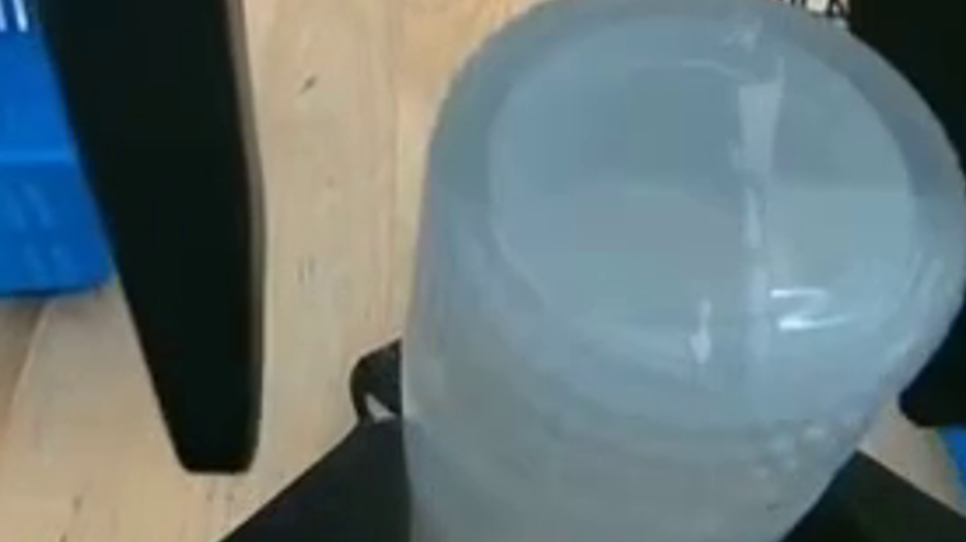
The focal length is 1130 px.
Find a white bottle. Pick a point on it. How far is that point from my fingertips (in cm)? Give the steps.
Where the fingertips would meet: pixel (574, 461), depth ≈ 10.9 cm
White bottle: pixel (694, 218), depth ≈ 6.4 cm
Forward = object depth − fingertip depth = 6.4 − 10.9 = -4.5 cm
Right of the fingertips ≈ 0.3 cm
Down from the fingertips ≈ -2.1 cm
Distance = √(forward² + right² + down²) = √((-4.5)² + 0.3² + (-2.1)²) = 5.0 cm
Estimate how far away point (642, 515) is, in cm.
7.0
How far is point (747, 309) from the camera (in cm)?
6.2
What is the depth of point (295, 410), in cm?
28.8
